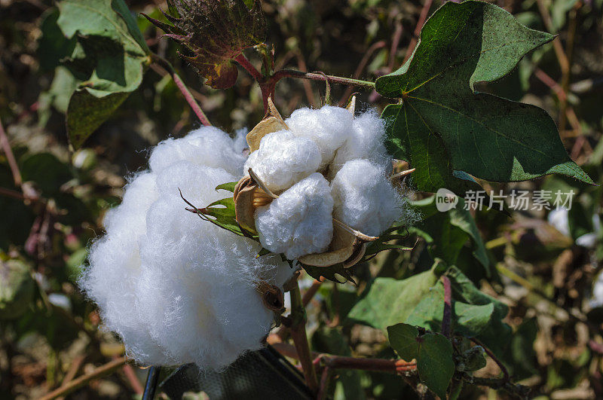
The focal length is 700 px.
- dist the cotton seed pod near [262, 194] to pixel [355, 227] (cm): 4.1
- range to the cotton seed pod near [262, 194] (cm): 29.2
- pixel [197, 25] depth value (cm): 31.7
